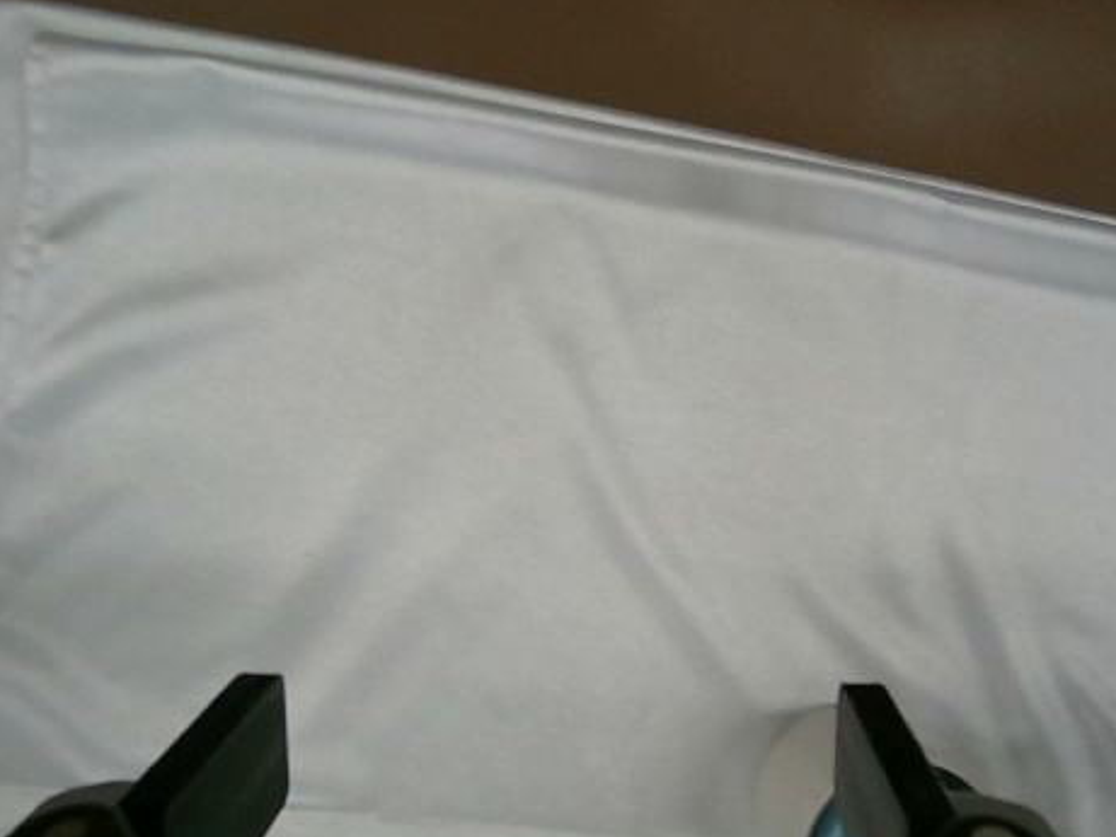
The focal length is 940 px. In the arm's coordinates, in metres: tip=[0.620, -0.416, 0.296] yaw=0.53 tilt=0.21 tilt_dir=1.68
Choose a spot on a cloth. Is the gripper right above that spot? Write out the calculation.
Cloth: pixel (553, 431)
Going straight down, the gripper lands at: (552, 560)
Offset right in the picture ~ 0.001 m
Offset up in the picture ~ 0.062 m
Picture right, in the arm's axes = (cos(yaw), sin(yaw)) = (cos(0.53), sin(0.53)) = (0.863, 0.506)
Picture up, in the arm's axes = (-sin(yaw), cos(yaw)) = (-0.506, 0.863)
Move = offset right * picture right + offset up * picture up = 0.001 * (0.863, 0.506) + 0.062 * (-0.506, 0.863) = (-0.031, 0.054) m
Goal = tip + move = (0.620, -0.416) + (-0.031, 0.054) = (0.589, -0.362) m
Distance to move = sqrt((-0.031)**2 + 0.054**2) = 0.062 m
Lined up (within 0.02 m)? 0.062 >= 0.02, so no
